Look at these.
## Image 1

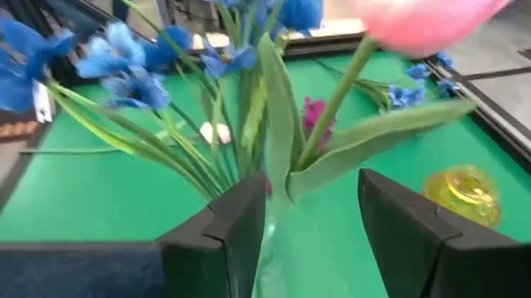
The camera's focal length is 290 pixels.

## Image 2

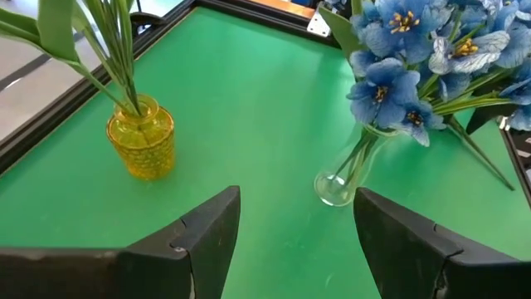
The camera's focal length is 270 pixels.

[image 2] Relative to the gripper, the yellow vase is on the left.
